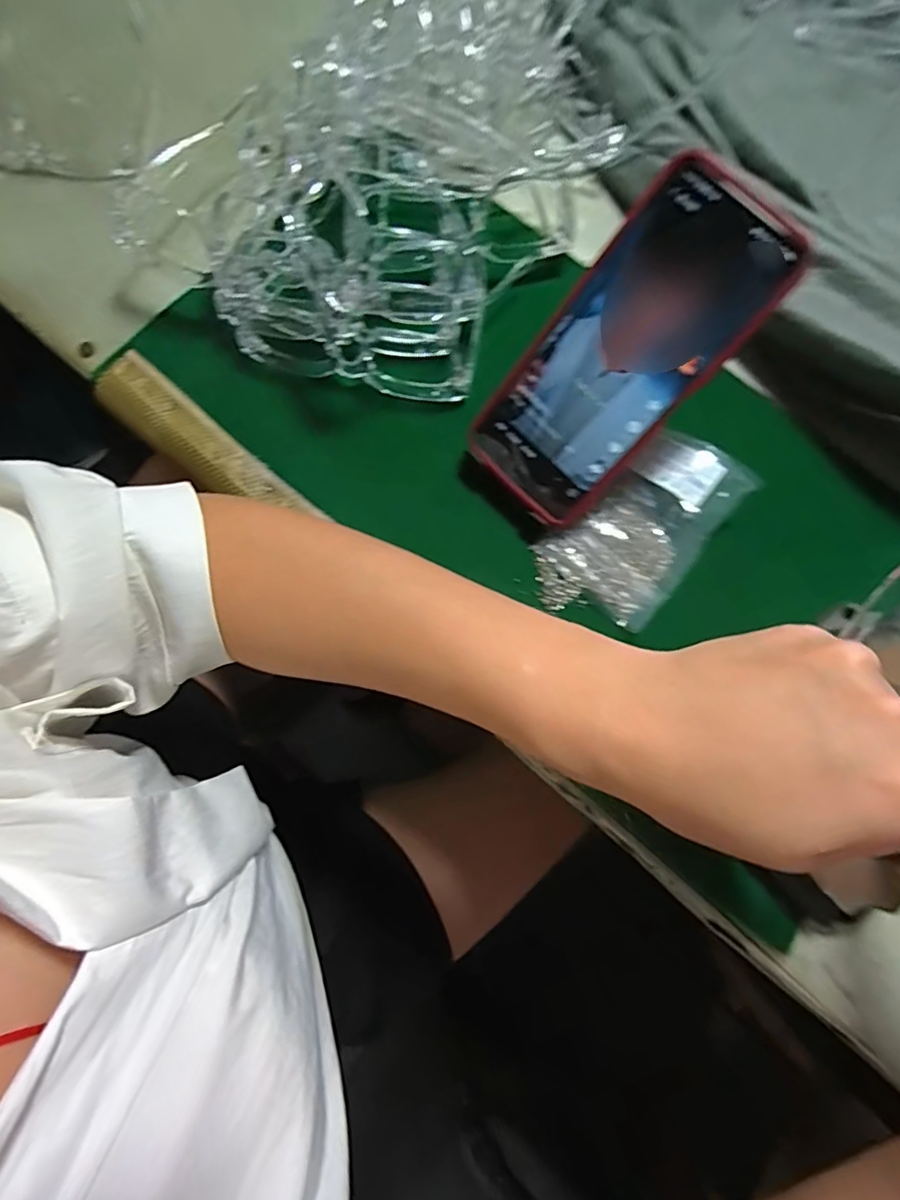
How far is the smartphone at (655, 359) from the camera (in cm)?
29.2
